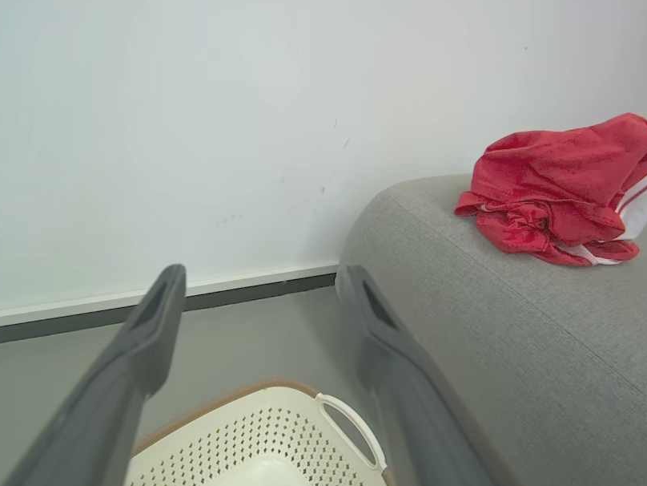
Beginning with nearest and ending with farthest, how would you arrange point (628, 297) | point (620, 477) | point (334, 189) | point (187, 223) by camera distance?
point (620, 477), point (628, 297), point (187, 223), point (334, 189)

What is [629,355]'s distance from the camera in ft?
1.36

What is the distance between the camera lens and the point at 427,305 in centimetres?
55.4

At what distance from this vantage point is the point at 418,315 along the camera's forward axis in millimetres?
566

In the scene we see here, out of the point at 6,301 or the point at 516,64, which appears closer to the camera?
the point at 6,301

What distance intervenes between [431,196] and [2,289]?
697 mm

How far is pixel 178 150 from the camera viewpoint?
1.918ft

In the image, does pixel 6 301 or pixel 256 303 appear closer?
pixel 6 301

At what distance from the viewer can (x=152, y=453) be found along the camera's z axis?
1.274ft

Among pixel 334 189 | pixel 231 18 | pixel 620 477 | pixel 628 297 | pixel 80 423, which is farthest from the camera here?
pixel 334 189

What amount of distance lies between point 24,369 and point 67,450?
2.256 feet

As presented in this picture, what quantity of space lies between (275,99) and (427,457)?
0.63 m

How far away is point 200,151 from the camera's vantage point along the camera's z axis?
0.60m

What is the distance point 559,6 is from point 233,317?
88.9 cm

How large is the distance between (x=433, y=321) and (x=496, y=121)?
569mm

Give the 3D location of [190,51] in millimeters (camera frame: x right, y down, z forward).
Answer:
(-185, -269, 527)

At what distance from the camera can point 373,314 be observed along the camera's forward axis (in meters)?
0.09

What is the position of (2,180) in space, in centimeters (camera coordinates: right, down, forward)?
(-44.6, -9.0, 47.2)

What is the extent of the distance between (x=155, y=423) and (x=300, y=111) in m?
0.55

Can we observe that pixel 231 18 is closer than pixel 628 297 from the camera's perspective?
No

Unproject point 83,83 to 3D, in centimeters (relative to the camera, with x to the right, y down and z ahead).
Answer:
(-31.6, -21.4, 47.4)

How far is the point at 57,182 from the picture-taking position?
0.51 meters

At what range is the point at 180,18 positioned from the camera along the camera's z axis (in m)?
0.50
